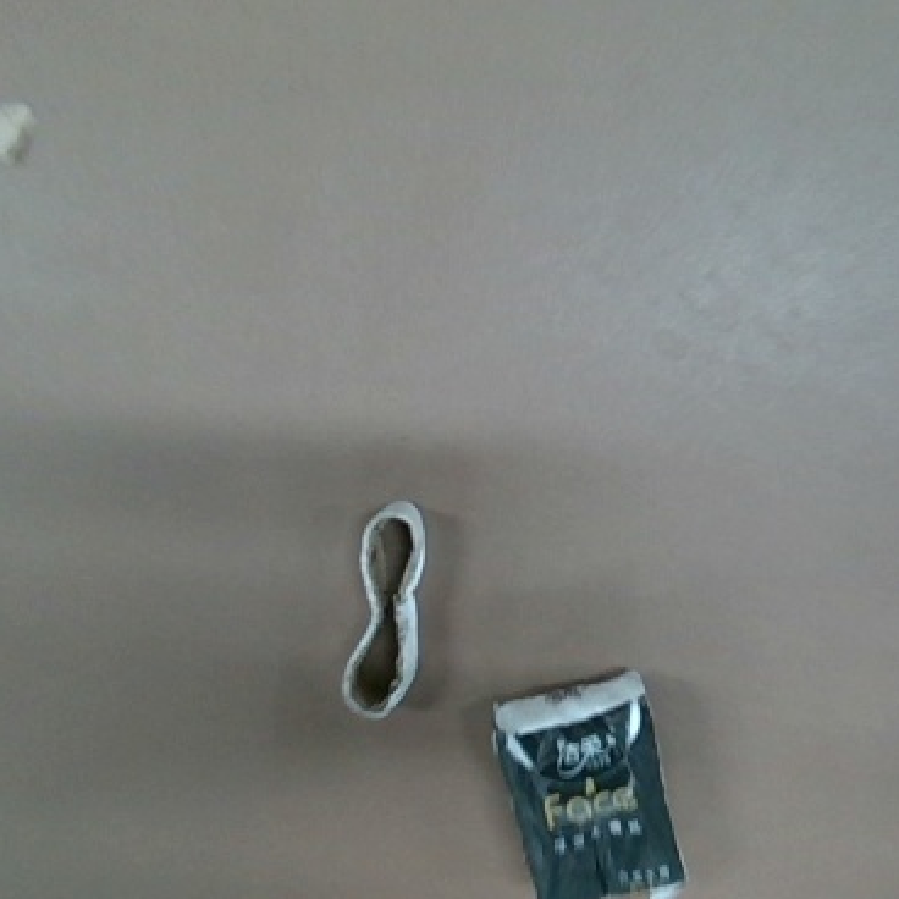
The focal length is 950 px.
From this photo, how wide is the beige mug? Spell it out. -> Not in view
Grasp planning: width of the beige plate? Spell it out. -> Not visible
